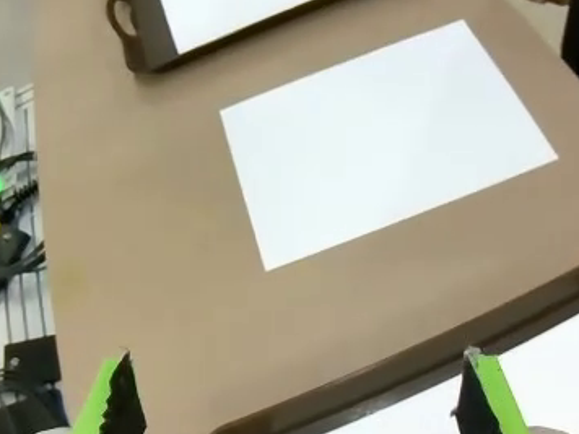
Quick one: the point at x=129, y=179 nearer the lens than the point at x=570, y=197? Yes or no?
no
Under 10 in from the camera, the point at x=280, y=270? Yes or no?
no
I want to know how far the point at x=553, y=73 is from the point at x=570, y=197. No need to be exact.
about 6 in
Need depth of the point at x=553, y=73 from the camera. No need to be exact.
about 22 in
Tell me the distance from the viewpoint to the point at x=54, y=368. No need to be exact.
about 27 in
